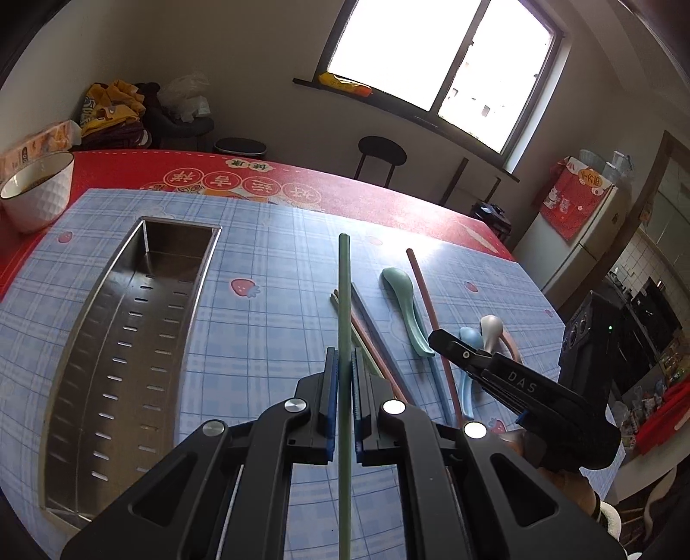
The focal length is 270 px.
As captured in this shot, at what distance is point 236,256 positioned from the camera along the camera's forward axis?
277 millimetres

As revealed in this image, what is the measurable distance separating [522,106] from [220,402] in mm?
2158

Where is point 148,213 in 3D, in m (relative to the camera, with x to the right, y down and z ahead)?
(-0.257, -0.096, 0.273)

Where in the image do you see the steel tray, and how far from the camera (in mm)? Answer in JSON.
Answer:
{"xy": [129, 344], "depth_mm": 159}

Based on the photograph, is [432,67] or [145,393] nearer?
[145,393]

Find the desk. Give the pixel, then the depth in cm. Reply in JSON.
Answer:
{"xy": [268, 327], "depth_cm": 22.6}

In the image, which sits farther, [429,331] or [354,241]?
[354,241]

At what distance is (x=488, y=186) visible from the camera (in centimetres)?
146.5

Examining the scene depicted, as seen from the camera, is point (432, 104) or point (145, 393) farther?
point (432, 104)

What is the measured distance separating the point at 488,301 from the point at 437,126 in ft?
4.197

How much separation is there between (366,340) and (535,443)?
0.569 feet

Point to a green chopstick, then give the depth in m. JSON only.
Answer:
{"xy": [343, 301], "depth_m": 0.139}

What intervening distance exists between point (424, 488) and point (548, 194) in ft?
6.970

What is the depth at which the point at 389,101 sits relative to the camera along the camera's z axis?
109.9 cm

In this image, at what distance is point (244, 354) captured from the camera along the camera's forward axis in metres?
0.199

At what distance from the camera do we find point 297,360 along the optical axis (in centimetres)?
21.3

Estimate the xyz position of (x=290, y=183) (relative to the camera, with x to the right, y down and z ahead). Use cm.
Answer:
(-9.8, -19.2, 46.3)

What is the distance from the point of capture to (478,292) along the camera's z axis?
407 millimetres

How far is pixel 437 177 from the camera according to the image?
138.0cm

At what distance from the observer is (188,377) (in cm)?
16.5
